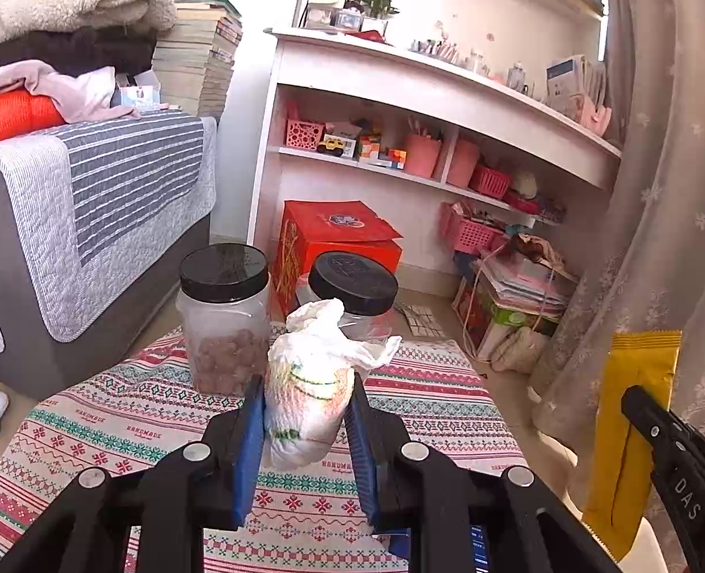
1. Camera-to-surface at (566, 89) range? [metres]
0.881m
2. Any crumpled white tissue wad in view? True or false?
true
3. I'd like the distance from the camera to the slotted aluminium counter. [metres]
The camera can't see the slotted aluminium counter from here.
4. Where along the depth axis is the surface at (194, 483), counting from the camera? [metres]
0.063m
